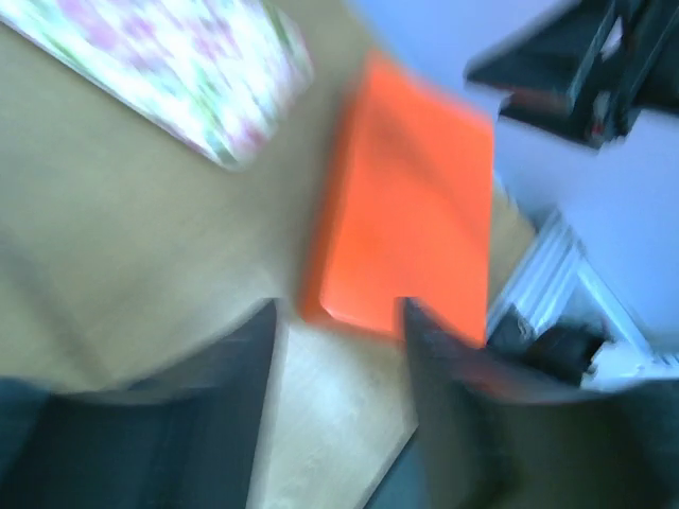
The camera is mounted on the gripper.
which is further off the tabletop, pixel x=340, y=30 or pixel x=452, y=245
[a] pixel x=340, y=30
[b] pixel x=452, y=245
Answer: b
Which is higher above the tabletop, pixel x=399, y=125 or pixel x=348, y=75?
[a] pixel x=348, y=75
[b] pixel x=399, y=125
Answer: b
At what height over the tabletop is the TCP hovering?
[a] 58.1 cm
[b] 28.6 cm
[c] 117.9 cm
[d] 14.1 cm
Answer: b
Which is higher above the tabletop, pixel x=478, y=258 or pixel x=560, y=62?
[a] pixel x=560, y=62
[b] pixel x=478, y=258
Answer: a
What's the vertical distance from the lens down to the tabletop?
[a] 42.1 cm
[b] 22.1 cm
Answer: a
